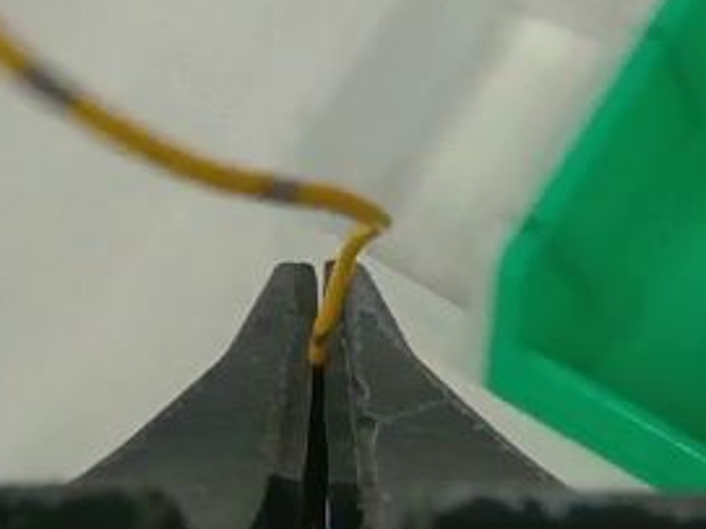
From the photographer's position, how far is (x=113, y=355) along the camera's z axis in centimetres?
57.4

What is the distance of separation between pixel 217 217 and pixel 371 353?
47.8 cm

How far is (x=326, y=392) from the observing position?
10.0 centimetres

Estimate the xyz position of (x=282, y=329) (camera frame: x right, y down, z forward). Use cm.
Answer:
(-0.7, 0.6, 11.6)

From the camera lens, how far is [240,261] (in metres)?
0.563

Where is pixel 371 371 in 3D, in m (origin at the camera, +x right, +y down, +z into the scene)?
(0.002, 0.009, 0.103)

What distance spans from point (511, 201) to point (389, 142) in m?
0.064

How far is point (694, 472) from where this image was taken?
1.296 ft

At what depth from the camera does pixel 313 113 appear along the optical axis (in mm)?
485

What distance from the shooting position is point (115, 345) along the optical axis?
1.890 feet

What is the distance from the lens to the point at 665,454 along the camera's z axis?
40.1cm

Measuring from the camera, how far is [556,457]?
46.2 centimetres

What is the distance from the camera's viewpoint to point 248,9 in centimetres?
62.8

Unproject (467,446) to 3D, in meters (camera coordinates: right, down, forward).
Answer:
(0.009, 0.013, 0.086)
